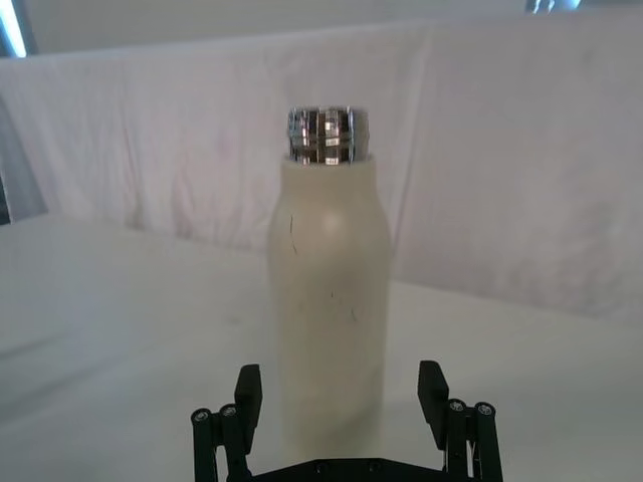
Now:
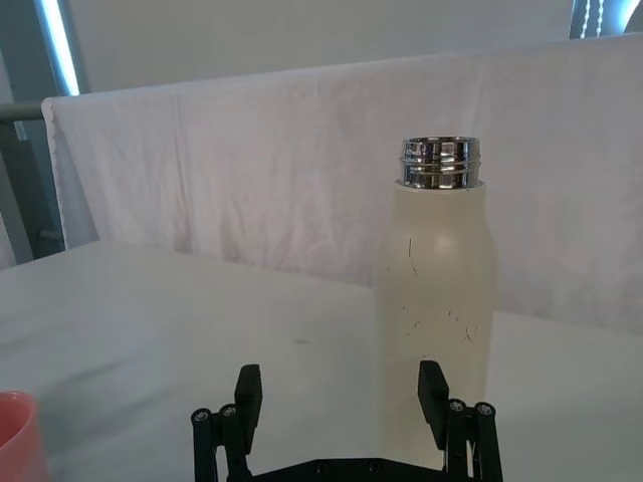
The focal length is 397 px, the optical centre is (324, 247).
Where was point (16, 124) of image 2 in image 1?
out of view
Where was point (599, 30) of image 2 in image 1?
[551, 5]
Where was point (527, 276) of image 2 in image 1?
[471, 254]
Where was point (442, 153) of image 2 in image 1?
[326, 124]
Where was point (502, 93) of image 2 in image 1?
[448, 66]
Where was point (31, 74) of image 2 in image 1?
out of view
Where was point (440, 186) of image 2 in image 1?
[326, 161]
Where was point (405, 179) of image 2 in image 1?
[291, 153]
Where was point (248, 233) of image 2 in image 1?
[199, 208]
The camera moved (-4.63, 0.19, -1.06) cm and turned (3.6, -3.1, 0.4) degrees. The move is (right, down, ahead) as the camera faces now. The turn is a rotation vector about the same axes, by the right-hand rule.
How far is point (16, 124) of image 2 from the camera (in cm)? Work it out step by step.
In image 1: out of view, so can't triangulate
Depth ≈ 118.6 cm
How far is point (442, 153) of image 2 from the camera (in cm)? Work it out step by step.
In image 1: (326, 124)
Lens distortion: small
Without the rotation = (326, 124) rotated by (-3.6, 3.1, -0.4) degrees = (347, 151)
Shift in x = 347 − 442 = -95 px
Pixels from centre = 347 − 324 = 23 px
Depth = (focal length × move right − pixels from centre × move ahead) ÷ shift = (397 × (-4.63) − 23 × (-1.06)) ÷ (-95) = (-1838.11 − (-24.38)) ÷ (-95) = -1813.73 ÷ (-95) = 19.1 cm
